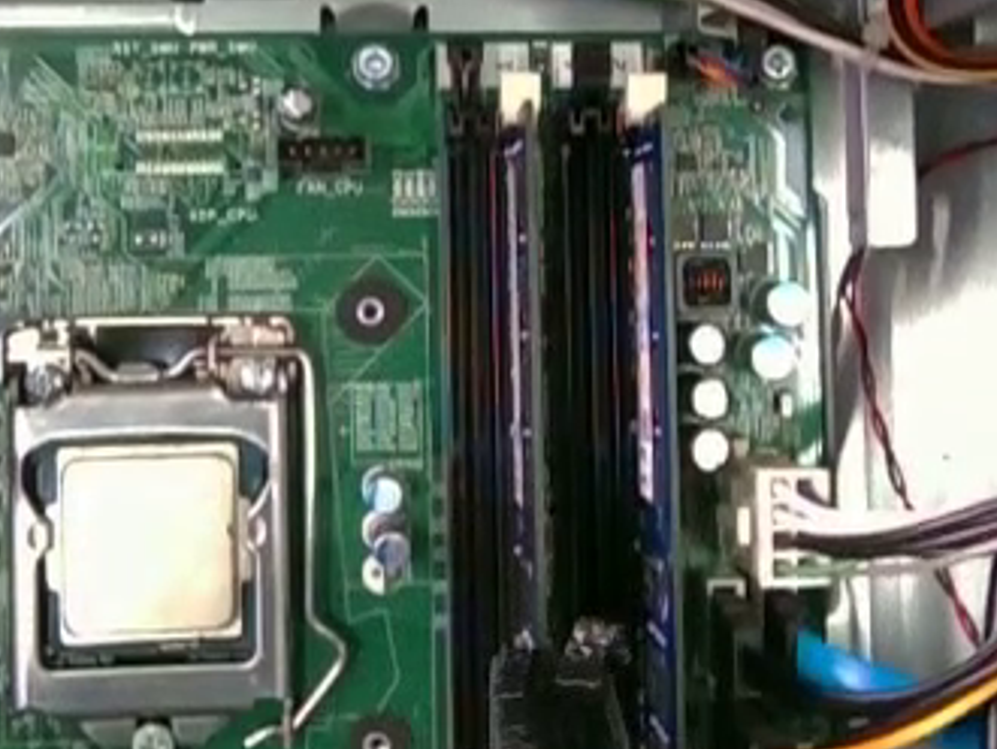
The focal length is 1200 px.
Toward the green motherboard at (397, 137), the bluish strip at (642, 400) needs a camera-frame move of 0.041 meters left, 0.045 meters up and 0.016 meters forward.
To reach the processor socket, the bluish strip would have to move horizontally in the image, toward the left.
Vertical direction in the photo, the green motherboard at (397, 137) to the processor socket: down.
